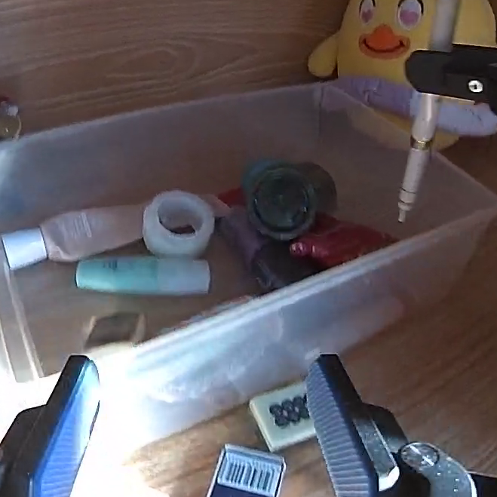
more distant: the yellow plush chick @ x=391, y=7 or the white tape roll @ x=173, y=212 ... The yellow plush chick
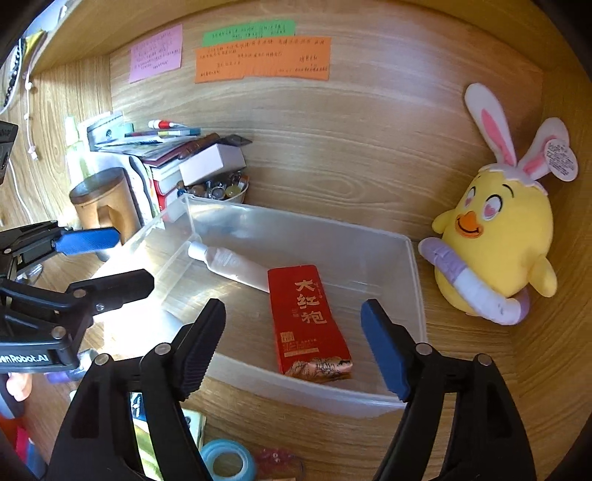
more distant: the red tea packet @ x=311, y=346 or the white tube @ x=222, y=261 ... The white tube
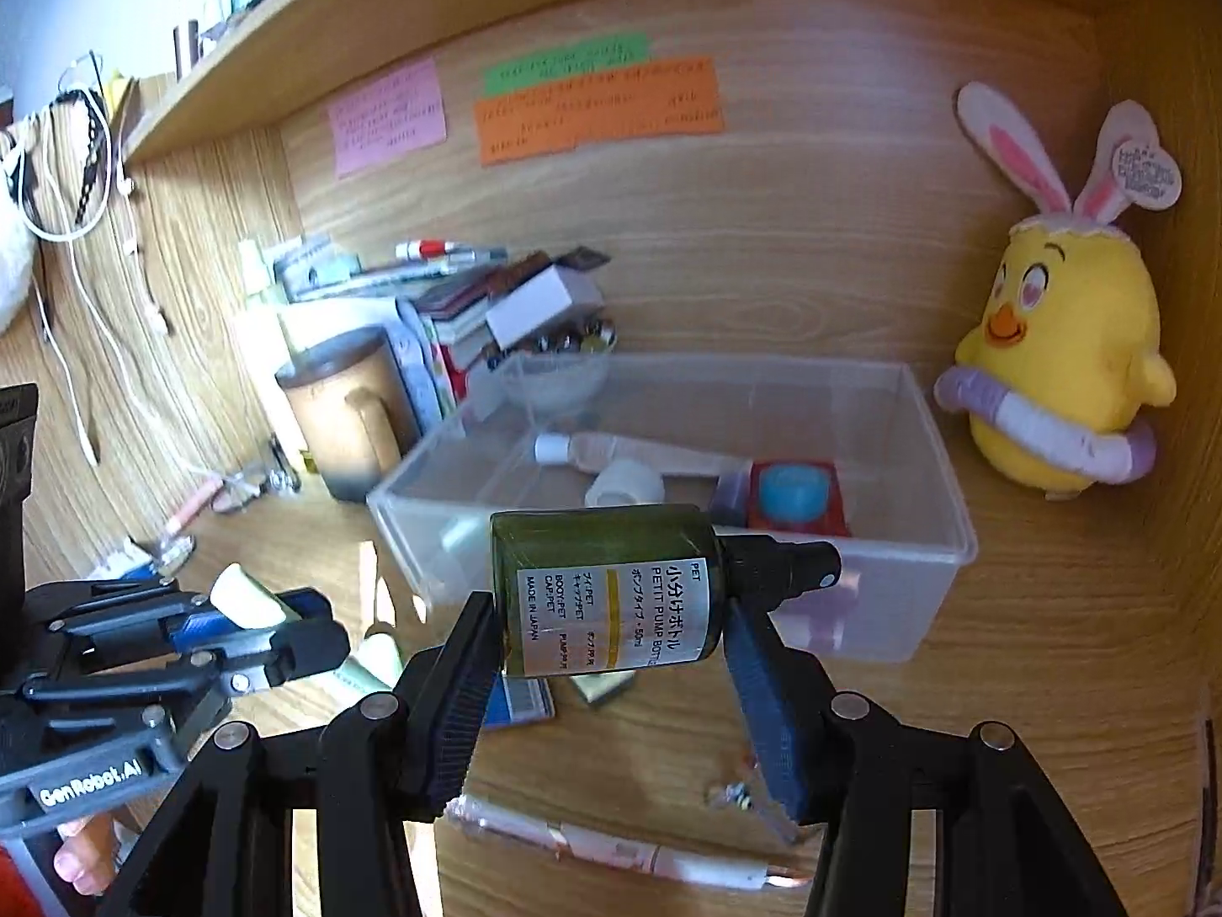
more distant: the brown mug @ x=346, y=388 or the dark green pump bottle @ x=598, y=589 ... The brown mug
